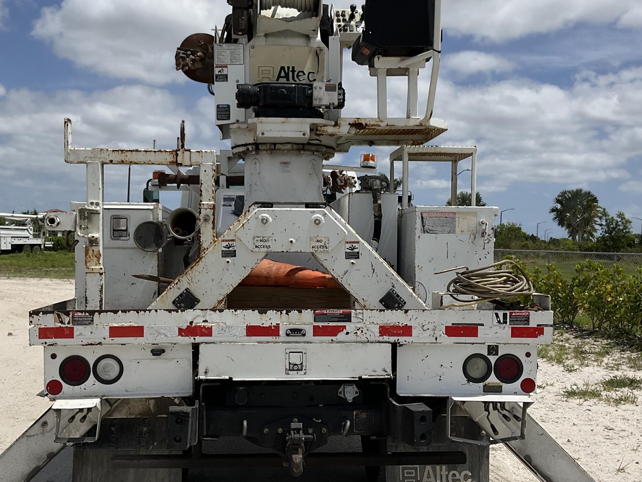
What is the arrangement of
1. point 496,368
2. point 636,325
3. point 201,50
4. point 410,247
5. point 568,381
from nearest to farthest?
point 496,368 < point 410,247 < point 201,50 < point 568,381 < point 636,325

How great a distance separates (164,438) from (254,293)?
106 cm

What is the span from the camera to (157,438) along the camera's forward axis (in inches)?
167

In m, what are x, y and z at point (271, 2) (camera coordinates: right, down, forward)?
(-0.35, -1.67, 5.33)

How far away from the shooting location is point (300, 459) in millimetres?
3858

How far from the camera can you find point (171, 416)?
383 centimetres

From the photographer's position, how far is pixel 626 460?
6.35 meters

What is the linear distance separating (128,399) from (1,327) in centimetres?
1233

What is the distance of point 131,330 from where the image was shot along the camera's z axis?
3.89 m

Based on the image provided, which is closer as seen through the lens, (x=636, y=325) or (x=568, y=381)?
(x=568, y=381)

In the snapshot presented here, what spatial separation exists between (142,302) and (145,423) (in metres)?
0.98

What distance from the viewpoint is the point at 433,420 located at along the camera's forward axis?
13.9ft

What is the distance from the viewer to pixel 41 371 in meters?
10.7

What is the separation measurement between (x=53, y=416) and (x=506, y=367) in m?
2.49

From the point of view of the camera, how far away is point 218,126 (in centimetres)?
601

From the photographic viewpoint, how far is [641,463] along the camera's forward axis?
6.28 metres

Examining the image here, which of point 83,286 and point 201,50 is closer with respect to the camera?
point 83,286

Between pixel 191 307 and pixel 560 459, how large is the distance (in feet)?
7.53

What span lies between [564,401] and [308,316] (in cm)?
572

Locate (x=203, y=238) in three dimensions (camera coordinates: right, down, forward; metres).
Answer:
(-0.66, -0.01, 4.25)

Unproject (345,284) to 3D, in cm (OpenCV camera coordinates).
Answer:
(14, 24, 420)

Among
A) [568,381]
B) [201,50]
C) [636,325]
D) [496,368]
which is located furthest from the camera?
[636,325]

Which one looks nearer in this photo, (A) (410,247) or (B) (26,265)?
(A) (410,247)
